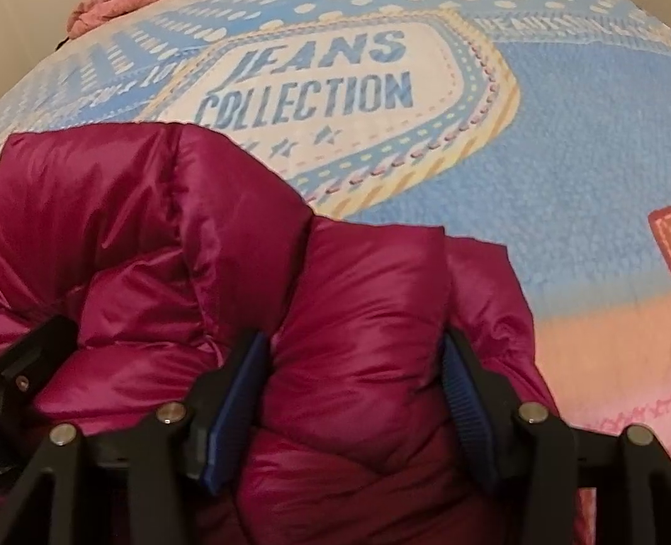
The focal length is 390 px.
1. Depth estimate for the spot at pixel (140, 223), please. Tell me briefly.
10.7cm or so.
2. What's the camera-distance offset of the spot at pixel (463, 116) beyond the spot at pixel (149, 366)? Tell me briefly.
The spot at pixel (463, 116) is farther by 12.2cm.
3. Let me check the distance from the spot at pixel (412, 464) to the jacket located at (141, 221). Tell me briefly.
Estimated: 10.2cm.
